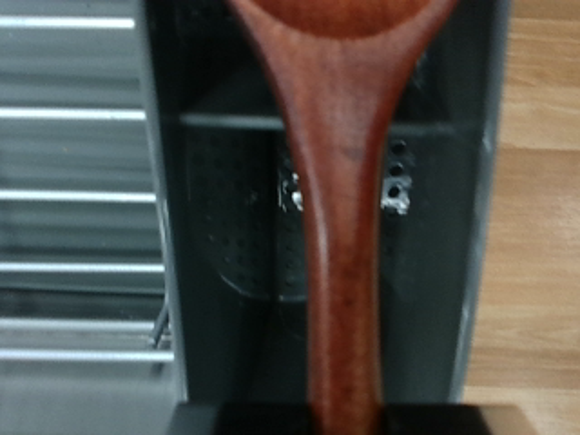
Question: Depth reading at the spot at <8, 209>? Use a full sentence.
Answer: The range from the camera to the spot at <8, 209> is 229 mm.

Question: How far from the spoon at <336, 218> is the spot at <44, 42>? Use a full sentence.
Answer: The distance separating the spot at <44, 42> and the spoon at <336, 218> is roughly 166 mm.

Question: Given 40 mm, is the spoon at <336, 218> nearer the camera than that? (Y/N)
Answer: N.

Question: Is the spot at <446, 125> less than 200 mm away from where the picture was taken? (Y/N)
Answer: Y.

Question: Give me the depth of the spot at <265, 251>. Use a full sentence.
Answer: From the look of it, the spot at <265, 251> is 217 mm from the camera.

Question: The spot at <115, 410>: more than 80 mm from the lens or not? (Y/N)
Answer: Y.

